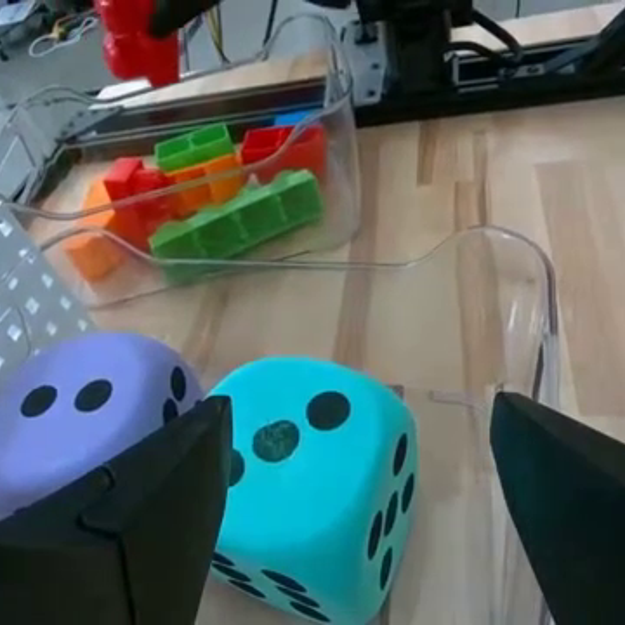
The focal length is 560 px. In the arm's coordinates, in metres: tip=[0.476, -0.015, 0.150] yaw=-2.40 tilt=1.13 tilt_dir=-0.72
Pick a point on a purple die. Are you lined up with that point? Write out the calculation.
Purple die: pixel (84, 421)
Spot straight below the gripper: below the picture
Offset right in the picture ≈ -0.126 m
Offset up in the picture ≈ 0.069 m
Picture right, in the arm's axes = (cos(yaw), sin(yaw)) = (cos(-2.40), sin(-2.40)) = (-0.737, -0.675)
Picture up, in the arm's axes = (-sin(yaw), cos(yaw)) = (0.675, -0.737)
Move = offset right * picture right + offset up * picture up = -0.126 * (-0.737, -0.675) + 0.069 * (0.675, -0.737) = (0.139, 0.034) m
Goal = tip + move = (0.476, -0.015) + (0.139, 0.034) = (0.615, 0.019) m
Length of the move = sqrt(0.139^2 + 0.034^2) = 0.143 m
Lined up (within 0.02 m)? 0.143 >= 0.02, so no
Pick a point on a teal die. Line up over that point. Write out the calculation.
Teal die: pixel (306, 481)
Spot straight below the gripper: below the picture
Offset right in the picture ≈ -0.032 m
Offset up in the picture ≈ 0.032 m
Picture right, in the arm's axes = (cos(yaw), sin(yaw)) = (cos(-2.40), sin(-2.40)) = (-0.737, -0.675)
Picture up, in the arm's axes = (-sin(yaw), cos(yaw)) = (0.675, -0.737)
Move = offset right * picture right + offset up * picture up = -0.032 * (-0.737, -0.675) + 0.032 * (0.675, -0.737) = (0.045, -0.002) m
Goal = tip + move = (0.476, -0.015) + (0.045, -0.002) = (0.521, -0.017) m
Length of the move = sqrt(0.045^2 + (-0.002)^2) = 0.045 m
Already lined up (within 0.02 m)? 0.045 >= 0.02, so no
